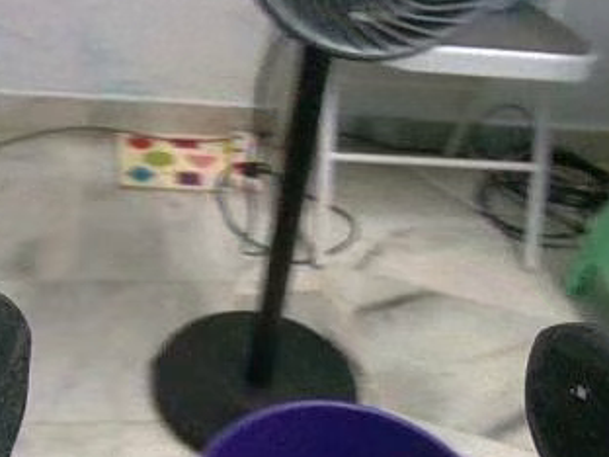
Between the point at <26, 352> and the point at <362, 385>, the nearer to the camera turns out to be the point at <26, 352>.
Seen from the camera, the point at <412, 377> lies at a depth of 115.0cm.
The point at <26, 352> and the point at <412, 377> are 109.1cm apart.
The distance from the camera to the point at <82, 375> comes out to 101.8cm.
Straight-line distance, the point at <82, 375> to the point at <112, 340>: 7.8cm.
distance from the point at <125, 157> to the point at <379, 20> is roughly 85.3cm
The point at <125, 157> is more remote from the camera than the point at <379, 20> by 75.7cm.
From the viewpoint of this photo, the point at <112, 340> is 108.1cm away.
